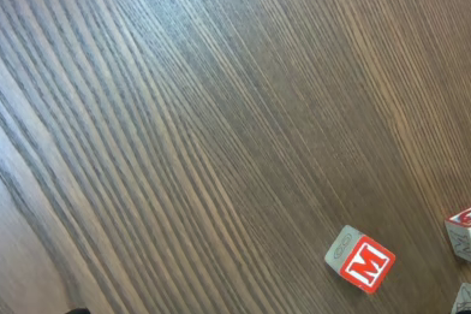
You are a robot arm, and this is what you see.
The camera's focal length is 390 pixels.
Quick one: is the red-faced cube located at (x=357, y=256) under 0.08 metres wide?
yep
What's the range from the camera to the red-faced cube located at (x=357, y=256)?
0.250 metres
